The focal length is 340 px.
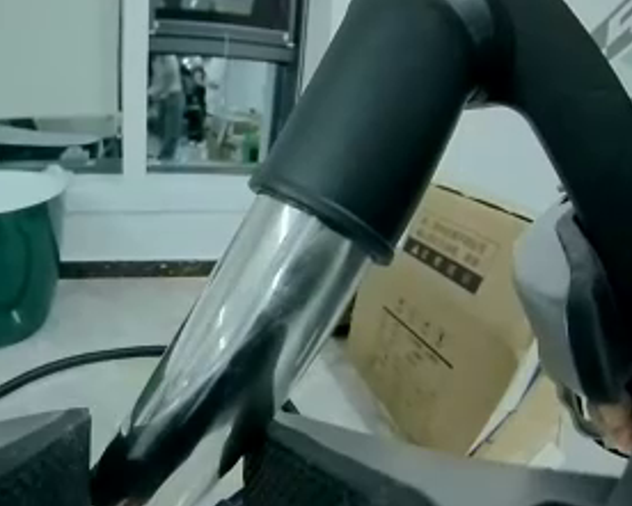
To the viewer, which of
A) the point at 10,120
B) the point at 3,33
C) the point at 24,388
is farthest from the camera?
the point at 10,120

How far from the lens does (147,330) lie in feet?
3.701

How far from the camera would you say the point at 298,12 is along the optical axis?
1539 millimetres

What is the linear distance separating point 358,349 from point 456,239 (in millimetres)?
535

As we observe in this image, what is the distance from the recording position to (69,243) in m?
1.195

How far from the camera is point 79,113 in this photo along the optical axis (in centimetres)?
116.6

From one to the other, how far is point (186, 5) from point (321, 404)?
5.523 ft

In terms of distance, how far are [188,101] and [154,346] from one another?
45.49 inches

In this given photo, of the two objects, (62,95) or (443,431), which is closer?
(443,431)

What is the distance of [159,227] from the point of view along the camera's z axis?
4.488ft

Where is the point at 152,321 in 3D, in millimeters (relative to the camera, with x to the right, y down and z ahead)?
(-593, 269, 1183)

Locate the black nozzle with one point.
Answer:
(438, 74)

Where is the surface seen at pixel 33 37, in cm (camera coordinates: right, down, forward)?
(-105.9, -91.9, 93.3)

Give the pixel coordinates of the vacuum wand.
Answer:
(218,328)

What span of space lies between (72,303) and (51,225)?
1.329ft

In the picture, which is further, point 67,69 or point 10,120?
point 10,120

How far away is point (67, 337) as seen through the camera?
0.957m

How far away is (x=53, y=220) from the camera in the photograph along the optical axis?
0.889 meters

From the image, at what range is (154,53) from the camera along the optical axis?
130.3 cm
